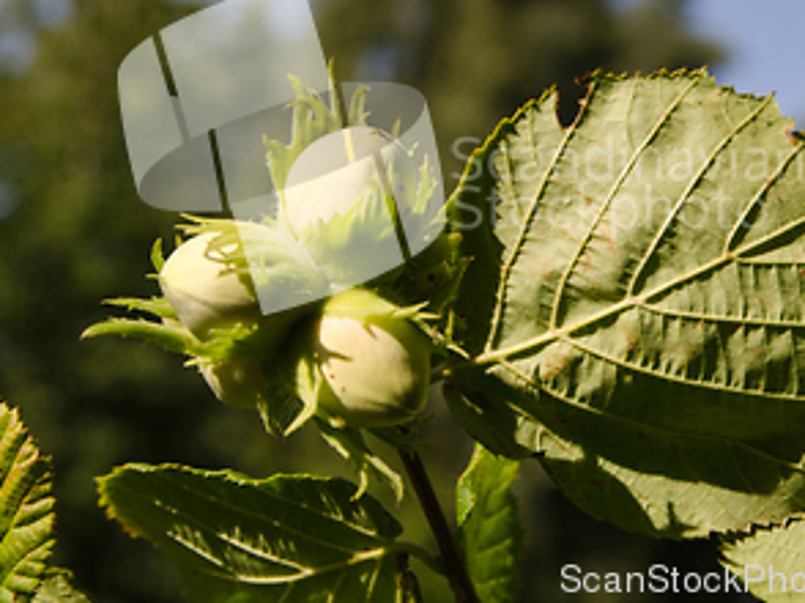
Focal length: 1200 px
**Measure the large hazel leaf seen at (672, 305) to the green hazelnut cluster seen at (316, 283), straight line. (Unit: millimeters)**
51

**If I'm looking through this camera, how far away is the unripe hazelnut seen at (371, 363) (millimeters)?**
157

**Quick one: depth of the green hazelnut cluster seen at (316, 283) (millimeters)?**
166

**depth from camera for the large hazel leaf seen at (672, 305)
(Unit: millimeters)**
172

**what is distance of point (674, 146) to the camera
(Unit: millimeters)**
175

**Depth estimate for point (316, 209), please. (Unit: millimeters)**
165

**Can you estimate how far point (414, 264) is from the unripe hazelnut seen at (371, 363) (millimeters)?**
17

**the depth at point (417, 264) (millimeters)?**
167

